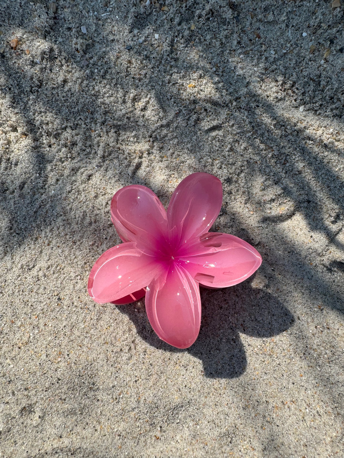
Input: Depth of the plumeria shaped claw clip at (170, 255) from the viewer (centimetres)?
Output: 17 cm.
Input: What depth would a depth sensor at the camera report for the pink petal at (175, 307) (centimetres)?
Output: 16 cm.
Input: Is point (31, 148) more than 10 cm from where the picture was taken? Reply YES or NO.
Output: YES.
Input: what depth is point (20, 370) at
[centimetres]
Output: 18 cm.
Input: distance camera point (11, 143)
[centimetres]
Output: 20 cm.
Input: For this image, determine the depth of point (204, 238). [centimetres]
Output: 17 cm.
